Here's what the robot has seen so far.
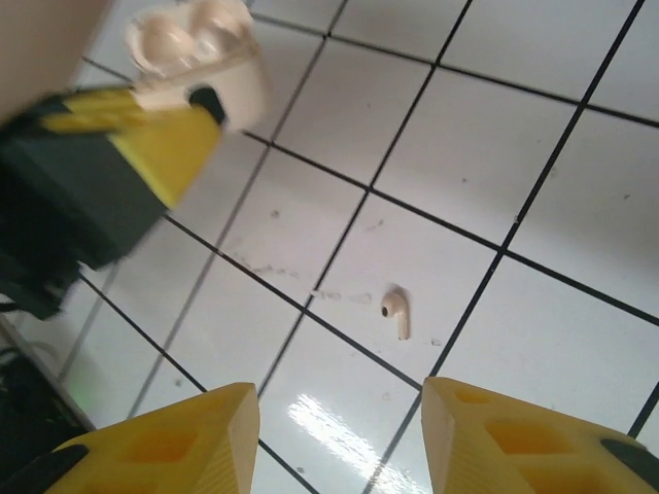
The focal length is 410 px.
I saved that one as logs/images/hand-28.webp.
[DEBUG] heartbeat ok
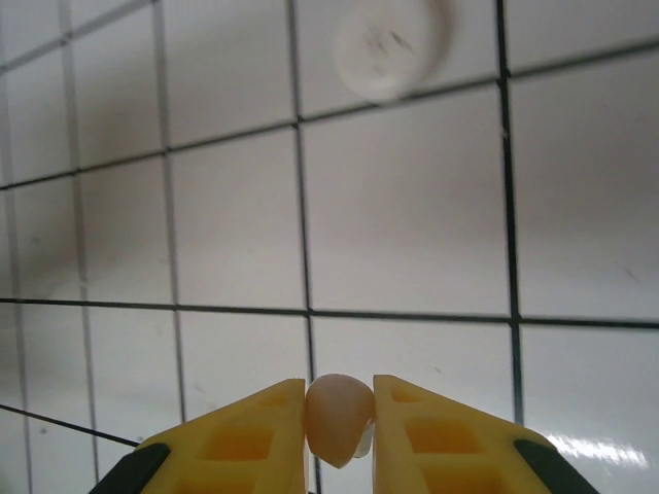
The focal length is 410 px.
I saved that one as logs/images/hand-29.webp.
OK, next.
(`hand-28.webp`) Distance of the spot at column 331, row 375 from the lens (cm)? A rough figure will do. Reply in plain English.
28 cm, roughly.
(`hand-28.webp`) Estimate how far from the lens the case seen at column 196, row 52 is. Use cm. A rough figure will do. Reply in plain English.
Its depth is about 16 cm.
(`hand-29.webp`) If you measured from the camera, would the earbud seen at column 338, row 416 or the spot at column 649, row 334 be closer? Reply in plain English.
The closer one is the earbud seen at column 338, row 416.
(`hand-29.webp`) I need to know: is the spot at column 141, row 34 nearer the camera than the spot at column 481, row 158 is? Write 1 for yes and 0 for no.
0
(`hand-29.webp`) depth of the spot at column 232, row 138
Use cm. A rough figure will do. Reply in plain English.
Roughly 23 cm from the viewpoint.
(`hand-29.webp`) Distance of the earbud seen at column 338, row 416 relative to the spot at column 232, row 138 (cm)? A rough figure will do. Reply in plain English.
The distance is about 19 cm.
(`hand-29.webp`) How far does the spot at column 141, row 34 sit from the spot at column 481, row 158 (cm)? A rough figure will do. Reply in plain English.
~23 cm
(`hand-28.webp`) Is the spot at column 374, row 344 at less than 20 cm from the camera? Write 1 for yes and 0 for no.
0
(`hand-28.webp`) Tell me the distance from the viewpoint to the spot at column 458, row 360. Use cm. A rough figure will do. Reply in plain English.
The depth is 25 cm.
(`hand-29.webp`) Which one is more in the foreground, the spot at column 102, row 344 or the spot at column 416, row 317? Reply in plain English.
Closer: the spot at column 416, row 317
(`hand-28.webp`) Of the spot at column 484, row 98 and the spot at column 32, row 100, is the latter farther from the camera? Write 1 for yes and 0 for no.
1
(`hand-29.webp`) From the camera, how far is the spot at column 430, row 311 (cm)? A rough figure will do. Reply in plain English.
Its depth is about 18 cm.
